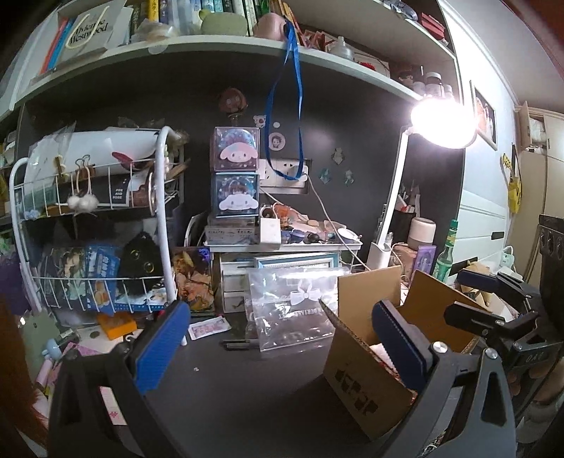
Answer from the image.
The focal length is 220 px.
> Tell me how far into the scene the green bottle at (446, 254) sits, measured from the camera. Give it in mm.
The depth is 455 millimeters.
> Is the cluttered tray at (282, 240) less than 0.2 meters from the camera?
no
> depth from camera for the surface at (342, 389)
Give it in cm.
The surface at (342, 389) sits about 24.1 centimeters away.
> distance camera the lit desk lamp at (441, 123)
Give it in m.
Maybe 0.318 meters.
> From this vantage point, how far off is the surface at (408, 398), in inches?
The camera is 5.1 inches from the surface at (408, 398).
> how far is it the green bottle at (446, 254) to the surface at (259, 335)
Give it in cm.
It's about 50.9 centimeters.
